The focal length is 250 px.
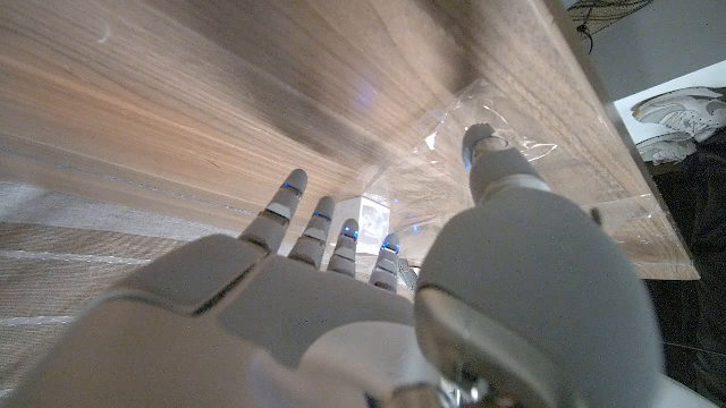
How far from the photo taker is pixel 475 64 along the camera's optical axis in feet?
0.382

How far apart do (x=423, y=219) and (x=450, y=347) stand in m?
0.308

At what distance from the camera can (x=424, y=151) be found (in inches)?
7.53

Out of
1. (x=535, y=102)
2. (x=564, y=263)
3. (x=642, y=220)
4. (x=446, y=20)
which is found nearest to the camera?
(x=564, y=263)

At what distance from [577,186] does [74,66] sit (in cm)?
36.5

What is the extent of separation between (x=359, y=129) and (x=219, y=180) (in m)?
0.228

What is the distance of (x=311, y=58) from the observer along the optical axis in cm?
12.5

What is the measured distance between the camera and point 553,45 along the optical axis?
105 mm

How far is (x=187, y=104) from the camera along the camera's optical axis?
0.173 m

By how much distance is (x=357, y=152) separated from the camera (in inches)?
8.09

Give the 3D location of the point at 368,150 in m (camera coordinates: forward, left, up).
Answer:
(0.200, 0.000, 0.046)

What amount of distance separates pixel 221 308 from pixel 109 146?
0.314 meters

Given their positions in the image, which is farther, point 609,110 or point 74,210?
point 74,210

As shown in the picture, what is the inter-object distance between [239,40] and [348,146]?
9.5 centimetres

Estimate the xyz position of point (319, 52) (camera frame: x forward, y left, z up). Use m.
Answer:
(0.121, 0.023, 0.071)

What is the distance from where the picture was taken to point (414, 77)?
128mm

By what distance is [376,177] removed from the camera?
0.248m

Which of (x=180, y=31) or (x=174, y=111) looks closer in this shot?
(x=180, y=31)

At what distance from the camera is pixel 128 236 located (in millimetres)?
550

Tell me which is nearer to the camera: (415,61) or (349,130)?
(415,61)

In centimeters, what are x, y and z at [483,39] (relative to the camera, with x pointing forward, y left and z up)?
(10.5, -4.9, 6.7)

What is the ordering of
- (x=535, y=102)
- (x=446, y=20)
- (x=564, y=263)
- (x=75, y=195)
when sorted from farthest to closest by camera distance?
(x=75, y=195) → (x=535, y=102) → (x=446, y=20) → (x=564, y=263)

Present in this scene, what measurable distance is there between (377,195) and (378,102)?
0.493ft
